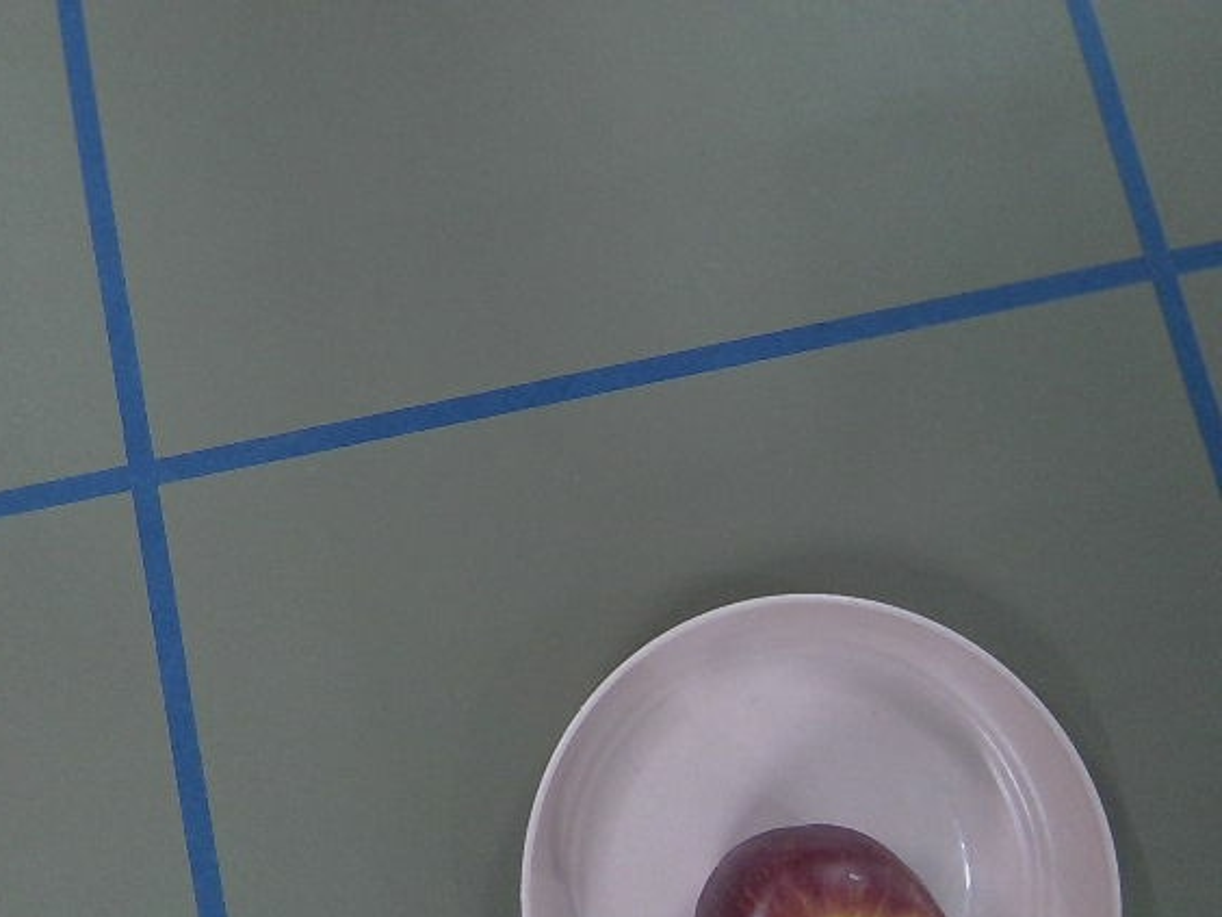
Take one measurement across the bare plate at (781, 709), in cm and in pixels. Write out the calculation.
Physical span ≈ 19.3 cm
Opposite edges: (531, 818), (1103, 818)
Apparent span = 1103 − 531 = 572 px
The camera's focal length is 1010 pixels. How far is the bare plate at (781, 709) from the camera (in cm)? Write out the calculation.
Depth = focal length × physical span ÷ apparent span = 1010 × 19.3 ÷ 572 = 34.1 cm
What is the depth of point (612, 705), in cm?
34.8
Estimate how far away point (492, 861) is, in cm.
36.3
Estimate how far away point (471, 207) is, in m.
0.40
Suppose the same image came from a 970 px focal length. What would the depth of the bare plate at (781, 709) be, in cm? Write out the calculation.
Depth = focal length × physical span ÷ apparent span = 970 × 19.3 ÷ 572 = 32.7 cm
